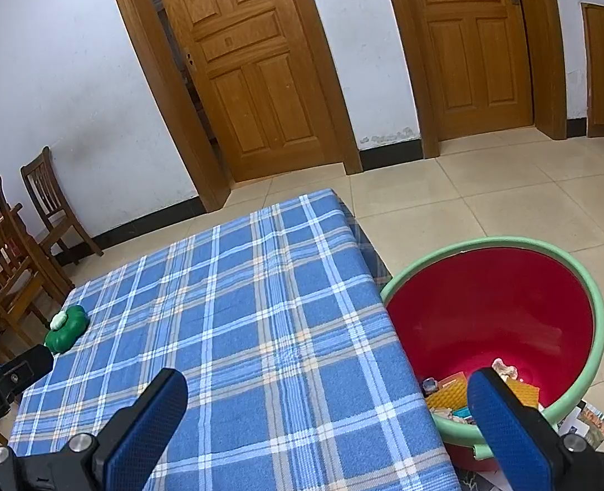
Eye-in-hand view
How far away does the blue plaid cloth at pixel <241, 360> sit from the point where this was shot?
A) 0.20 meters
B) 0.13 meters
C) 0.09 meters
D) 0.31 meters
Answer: D
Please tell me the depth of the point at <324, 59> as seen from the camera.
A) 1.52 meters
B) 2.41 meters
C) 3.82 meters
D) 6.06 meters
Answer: A
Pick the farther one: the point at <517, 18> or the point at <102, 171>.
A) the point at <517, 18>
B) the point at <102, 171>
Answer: B
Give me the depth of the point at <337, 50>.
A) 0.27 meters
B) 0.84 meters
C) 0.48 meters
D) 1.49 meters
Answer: D
